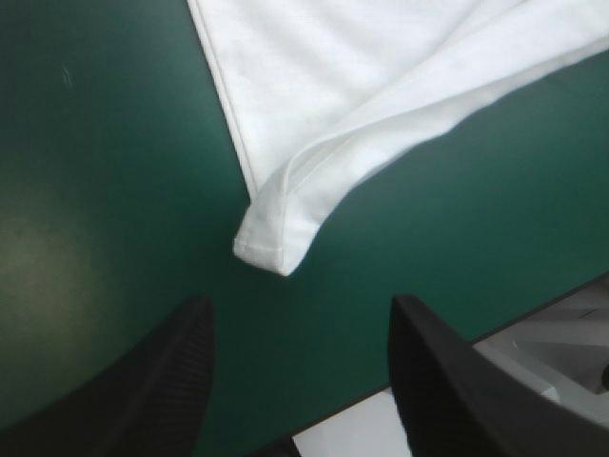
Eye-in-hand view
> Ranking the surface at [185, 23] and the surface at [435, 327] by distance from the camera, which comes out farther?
the surface at [185, 23]
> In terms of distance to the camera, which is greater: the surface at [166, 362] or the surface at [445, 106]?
The surface at [445, 106], it's more distant.
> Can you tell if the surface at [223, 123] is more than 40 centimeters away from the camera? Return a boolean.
false
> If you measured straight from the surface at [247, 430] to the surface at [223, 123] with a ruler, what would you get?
Around 12.6 centimeters, point to point.
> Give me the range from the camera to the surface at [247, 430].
Looks like 19.5 centimeters.
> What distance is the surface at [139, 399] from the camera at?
Looks like 7.3 centimeters.
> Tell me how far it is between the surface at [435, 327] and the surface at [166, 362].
About 5.3 centimeters apart.
